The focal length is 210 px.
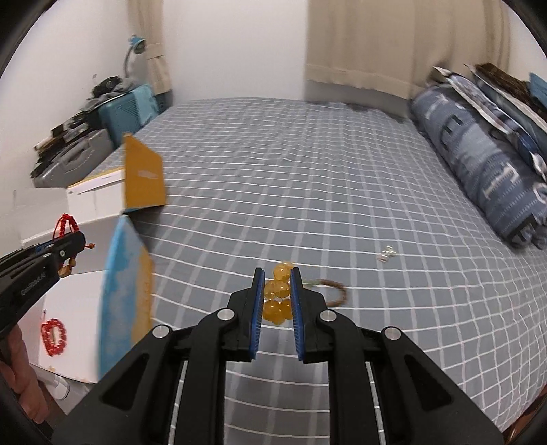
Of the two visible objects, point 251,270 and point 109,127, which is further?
point 109,127

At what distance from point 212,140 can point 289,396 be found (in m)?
0.804

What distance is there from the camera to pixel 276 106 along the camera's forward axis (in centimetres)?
94.8

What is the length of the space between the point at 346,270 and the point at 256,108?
910mm

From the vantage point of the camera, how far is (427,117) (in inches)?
27.61

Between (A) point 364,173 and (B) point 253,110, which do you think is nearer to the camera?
(A) point 364,173

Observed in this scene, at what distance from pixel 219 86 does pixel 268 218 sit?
1030 mm

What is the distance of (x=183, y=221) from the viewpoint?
1.330 ft

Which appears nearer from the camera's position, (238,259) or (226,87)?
(238,259)

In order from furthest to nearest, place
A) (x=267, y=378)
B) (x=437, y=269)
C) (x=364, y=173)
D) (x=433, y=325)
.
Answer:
(x=364, y=173) → (x=437, y=269) → (x=433, y=325) → (x=267, y=378)

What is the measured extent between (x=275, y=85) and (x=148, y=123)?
2.399ft

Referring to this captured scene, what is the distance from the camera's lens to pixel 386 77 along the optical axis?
71.3 centimetres

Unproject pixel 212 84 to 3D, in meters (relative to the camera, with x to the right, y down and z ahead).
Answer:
(-0.390, -0.813, 0.997)

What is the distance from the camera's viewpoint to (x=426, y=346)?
216 millimetres

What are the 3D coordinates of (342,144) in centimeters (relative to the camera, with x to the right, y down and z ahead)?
(23.3, -28.7, 71.7)

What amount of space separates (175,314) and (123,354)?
117 millimetres

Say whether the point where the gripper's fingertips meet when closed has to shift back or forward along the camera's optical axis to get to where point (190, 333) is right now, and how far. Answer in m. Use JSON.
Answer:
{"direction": "back", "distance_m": 0.062}

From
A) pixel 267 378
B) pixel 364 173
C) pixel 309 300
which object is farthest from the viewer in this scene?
pixel 364 173

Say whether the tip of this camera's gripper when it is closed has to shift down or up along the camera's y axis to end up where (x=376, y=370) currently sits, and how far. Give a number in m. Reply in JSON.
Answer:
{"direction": "down", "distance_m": 0.016}

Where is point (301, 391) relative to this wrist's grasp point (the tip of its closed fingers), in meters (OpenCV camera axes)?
(0.026, 0.168, 0.064)

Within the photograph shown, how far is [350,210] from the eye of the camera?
17.66 inches

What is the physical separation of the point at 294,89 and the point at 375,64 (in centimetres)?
46.0

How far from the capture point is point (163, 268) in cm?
31.8

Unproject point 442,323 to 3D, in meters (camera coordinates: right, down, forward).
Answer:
(0.268, 0.164, 0.236)

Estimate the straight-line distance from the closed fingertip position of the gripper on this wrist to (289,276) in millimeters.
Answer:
17

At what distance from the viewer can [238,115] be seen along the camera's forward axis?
0.892 metres

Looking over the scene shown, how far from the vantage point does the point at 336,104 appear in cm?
94.7
